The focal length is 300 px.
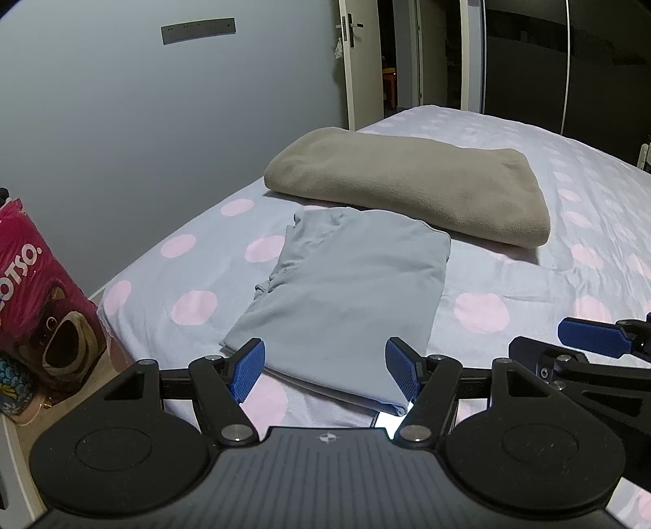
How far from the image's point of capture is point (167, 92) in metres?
1.06

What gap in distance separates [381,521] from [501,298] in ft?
1.32

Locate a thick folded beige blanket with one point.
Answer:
[407, 179]

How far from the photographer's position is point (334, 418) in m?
0.26

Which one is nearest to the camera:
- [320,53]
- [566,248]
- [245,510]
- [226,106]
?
[245,510]

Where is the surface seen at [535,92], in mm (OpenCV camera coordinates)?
(1561, -1367, 1619)

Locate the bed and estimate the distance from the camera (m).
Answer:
(529, 281), 0.389 m

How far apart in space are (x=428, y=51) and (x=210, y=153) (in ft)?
9.79

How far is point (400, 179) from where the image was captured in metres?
0.51

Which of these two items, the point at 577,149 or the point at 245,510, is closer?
the point at 245,510

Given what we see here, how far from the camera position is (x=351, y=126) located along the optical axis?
2.23 metres

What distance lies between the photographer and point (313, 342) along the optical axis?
305mm

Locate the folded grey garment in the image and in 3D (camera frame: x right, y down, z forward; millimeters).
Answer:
[346, 285], at (19, 15, 358)

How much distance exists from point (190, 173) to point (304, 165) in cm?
104.0

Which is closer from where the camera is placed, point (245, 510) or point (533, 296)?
point (245, 510)

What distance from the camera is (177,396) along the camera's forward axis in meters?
0.09

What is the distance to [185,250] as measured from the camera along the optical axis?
517 mm

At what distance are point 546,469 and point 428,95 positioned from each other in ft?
12.79

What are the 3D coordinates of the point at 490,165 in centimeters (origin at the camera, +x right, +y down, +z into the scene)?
(32.6, -21.7, 53.0)

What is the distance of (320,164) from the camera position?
0.59 metres
